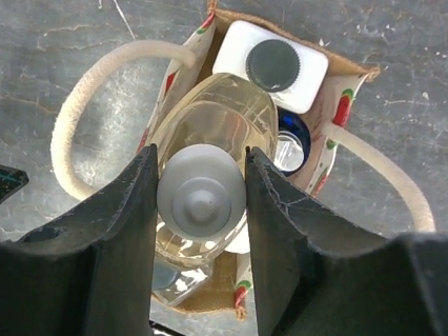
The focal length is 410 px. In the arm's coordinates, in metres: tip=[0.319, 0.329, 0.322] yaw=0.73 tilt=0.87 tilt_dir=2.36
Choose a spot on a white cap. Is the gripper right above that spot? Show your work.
White cap: pixel (202, 186)
Spot straight below the gripper: (203, 161)
Offset right in the picture ~ 0.001 m
Offset up in the picture ~ -0.005 m
Picture right, in the arm's axes = (cos(yaw), sin(yaw)) = (cos(0.73), sin(0.73)) = (0.745, 0.667)
Picture up, in the arm's axes = (-sin(yaw), cos(yaw)) = (-0.667, 0.745)
Move = offset right * picture right + offset up * picture up = 0.001 * (0.745, 0.667) + (-0.005) * (-0.667, 0.745) = (0.004, -0.003) m
Goal = tip + move = (0.319, 0.329) + (0.004, -0.003) = (0.323, 0.326) m
Distance to move = sqrt(0.004**2 + (-0.003)**2) = 0.005 m
Lined up (within 0.02 m)? 0.005 < 0.02, so yes
